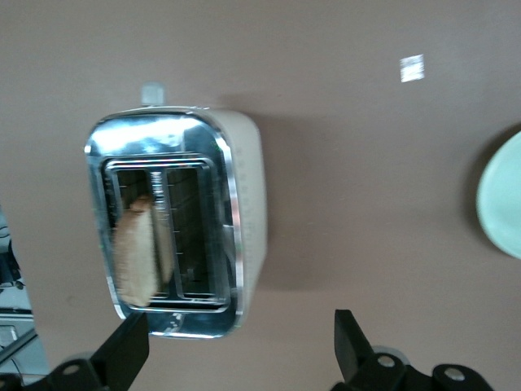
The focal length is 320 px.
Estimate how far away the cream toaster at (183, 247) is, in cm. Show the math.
Physical span ≈ 24.6 cm
Edge pixels: (168, 106), (194, 338)
Span in the image = sqrt((194 - 168)^2 + (338 - 106)^2) = 233 px
Depth = focal length * physical span / span in the image = 320 * 24.6 / 233 = 33.8 cm
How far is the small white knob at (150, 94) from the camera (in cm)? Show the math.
Physical span ≈ 3.6 cm
Edge pixels: (141, 94), (164, 94)
Span in the image = 164 - 141 = 23 px
Depth = focal length * physical span / span in the image = 320 * 3.6 / 23 = 50.1 cm
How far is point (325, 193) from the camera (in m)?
0.47
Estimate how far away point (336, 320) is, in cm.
14.2
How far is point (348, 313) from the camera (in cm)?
14.4
